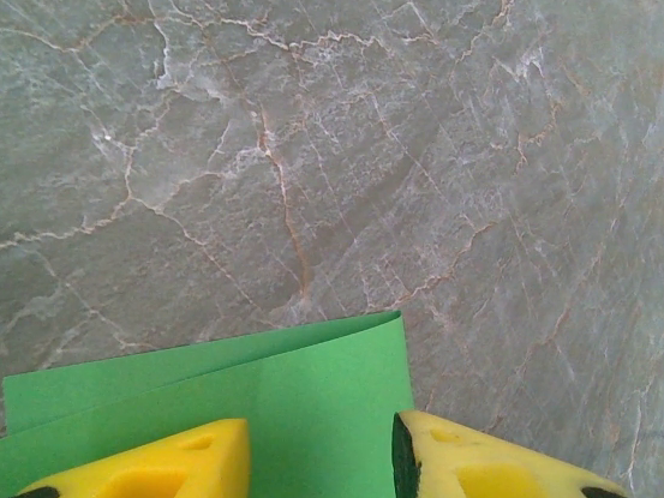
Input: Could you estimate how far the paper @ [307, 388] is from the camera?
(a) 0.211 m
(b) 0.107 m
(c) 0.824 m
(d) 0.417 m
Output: (b)
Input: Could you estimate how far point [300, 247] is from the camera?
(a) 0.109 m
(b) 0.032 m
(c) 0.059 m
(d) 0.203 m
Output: (a)
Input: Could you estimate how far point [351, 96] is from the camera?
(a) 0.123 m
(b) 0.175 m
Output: (a)
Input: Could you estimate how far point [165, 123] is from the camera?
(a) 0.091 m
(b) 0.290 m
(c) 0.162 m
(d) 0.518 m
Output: (a)
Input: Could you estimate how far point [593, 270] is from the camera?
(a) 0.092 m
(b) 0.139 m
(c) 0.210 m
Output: (c)
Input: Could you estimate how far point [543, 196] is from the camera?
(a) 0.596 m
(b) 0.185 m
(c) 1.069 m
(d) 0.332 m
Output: (b)
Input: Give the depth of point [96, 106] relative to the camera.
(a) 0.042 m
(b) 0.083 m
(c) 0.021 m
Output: (b)
